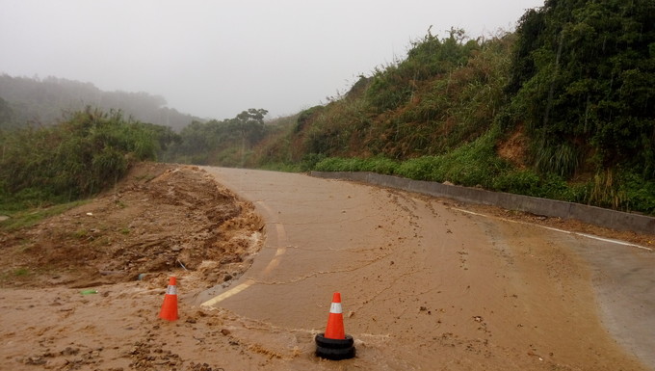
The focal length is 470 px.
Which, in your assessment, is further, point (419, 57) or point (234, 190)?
point (419, 57)

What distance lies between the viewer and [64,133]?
2444 centimetres

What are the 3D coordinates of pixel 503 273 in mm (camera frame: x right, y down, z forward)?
(2534, 1264, 6805)

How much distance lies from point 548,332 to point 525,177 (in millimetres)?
8670

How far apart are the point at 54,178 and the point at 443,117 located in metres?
18.5

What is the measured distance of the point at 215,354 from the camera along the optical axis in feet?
12.7

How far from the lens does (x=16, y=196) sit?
2223 centimetres

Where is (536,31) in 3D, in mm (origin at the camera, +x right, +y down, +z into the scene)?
(6441, -4760, 14578)

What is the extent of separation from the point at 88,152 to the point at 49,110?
5161 centimetres

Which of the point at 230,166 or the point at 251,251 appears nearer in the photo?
the point at 251,251

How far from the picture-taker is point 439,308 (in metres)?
5.33

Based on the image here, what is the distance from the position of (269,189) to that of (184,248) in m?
6.72

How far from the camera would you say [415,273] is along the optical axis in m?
6.66

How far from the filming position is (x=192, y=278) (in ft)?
21.3

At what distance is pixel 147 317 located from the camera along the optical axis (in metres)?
4.72

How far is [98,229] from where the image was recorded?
10109 millimetres

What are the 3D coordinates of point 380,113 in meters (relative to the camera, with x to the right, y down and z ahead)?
(2.99, -4.04, 26.41)

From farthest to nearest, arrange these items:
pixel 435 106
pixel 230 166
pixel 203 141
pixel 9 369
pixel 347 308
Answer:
1. pixel 203 141
2. pixel 230 166
3. pixel 435 106
4. pixel 347 308
5. pixel 9 369

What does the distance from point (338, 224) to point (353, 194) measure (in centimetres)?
524

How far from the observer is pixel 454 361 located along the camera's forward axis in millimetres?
4012

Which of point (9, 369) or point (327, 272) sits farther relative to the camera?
point (327, 272)

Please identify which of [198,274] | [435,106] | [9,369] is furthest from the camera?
[435,106]

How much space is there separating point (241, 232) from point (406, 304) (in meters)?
4.58
